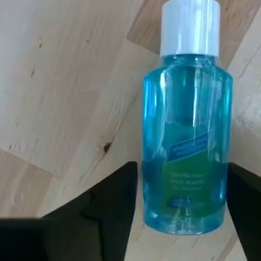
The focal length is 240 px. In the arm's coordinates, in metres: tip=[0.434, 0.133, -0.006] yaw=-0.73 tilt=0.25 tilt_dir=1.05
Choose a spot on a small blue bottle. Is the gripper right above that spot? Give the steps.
Small blue bottle: pixel (188, 148)
Going straight down, the gripper lands at: (180, 171)
Gap right in the picture ≈ 0.002 m
Gap up in the picture ≈ 0.015 m
Picture right, in the arm's axes = (cos(yaw), sin(yaw)) = (cos(-0.73), sin(-0.73)) = (0.745, -0.667)
Picture up, in the arm's axes = (-sin(yaw), cos(yaw)) = (0.667, 0.745)
Move = gap right × picture right + gap up × picture up = 0.002 × (0.745, -0.667) + 0.015 × (0.667, 0.745) = (0.011, 0.010) m
Goal = tip + move = (0.434, 0.133) + (0.011, 0.010) = (0.445, 0.143) m
Length of the move = √(0.011² + 0.010²) = 0.015 m
Lined up (within 0.02 m)? 0.015 < 0.02, so yes
